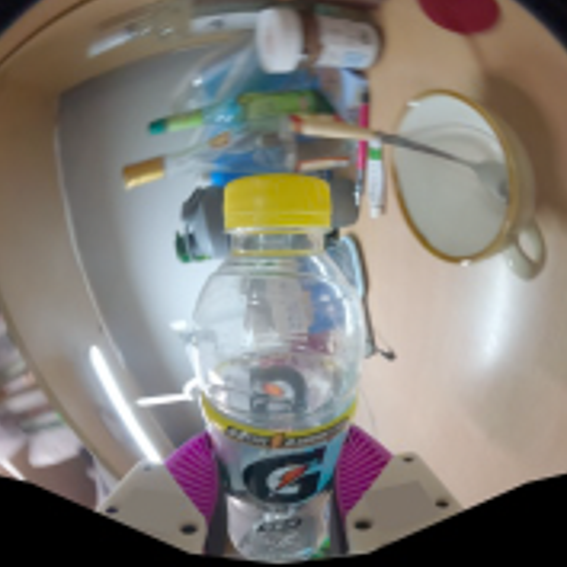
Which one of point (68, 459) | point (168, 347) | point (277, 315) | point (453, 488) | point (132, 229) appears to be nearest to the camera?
point (277, 315)

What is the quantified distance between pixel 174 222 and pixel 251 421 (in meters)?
0.583

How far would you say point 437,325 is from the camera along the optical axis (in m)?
0.246

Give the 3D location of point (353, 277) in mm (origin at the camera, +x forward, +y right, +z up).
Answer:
(392, 100, 10)

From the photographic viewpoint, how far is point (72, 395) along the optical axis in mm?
300

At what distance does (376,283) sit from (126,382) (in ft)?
2.023

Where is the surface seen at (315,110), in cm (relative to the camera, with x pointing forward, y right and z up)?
(34.1, 4.5, 24.8)

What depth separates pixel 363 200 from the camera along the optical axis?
0.346 meters

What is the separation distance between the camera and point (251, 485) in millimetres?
85

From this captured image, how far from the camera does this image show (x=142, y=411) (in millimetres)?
624

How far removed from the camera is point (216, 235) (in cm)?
31.9

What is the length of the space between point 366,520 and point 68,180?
0.749 m

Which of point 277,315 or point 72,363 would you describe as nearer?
point 277,315

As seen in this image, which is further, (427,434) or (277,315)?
(427,434)

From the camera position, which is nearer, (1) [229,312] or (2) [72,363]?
(1) [229,312]

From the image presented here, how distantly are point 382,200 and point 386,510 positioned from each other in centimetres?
29.9

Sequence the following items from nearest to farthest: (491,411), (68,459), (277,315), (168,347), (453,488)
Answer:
1. (277,315)
2. (491,411)
3. (453,488)
4. (68,459)
5. (168,347)

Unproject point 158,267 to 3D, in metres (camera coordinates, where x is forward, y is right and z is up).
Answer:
(0.604, -0.289, 0.042)

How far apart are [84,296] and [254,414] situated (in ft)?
1.861

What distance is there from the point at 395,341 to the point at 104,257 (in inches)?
24.63

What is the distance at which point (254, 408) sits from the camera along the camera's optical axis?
0.077 metres

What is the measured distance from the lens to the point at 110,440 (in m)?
0.361

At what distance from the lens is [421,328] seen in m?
0.275
